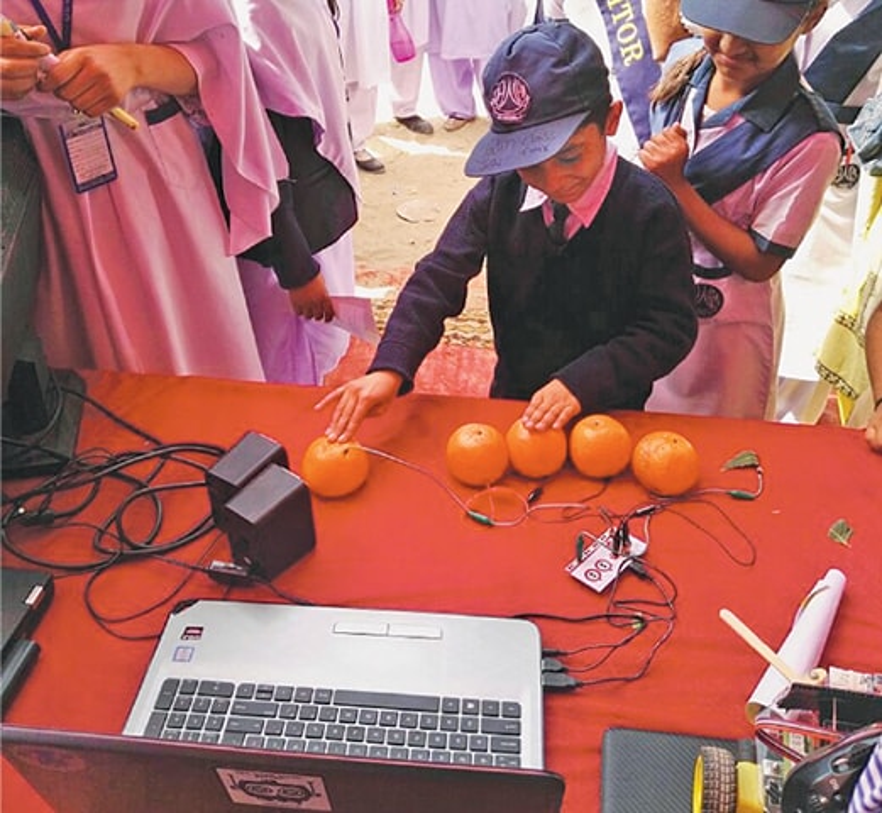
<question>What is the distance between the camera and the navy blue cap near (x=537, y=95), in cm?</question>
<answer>165 cm</answer>
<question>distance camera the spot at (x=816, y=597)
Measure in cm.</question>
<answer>151 cm</answer>
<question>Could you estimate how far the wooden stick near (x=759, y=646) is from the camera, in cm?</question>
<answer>138 cm</answer>
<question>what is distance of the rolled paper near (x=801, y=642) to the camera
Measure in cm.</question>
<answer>147 cm</answer>
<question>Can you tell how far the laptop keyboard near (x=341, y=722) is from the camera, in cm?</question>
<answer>142 cm</answer>
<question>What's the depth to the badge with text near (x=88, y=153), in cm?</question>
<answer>180 cm</answer>
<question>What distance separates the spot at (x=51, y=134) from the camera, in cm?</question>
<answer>177 cm</answer>
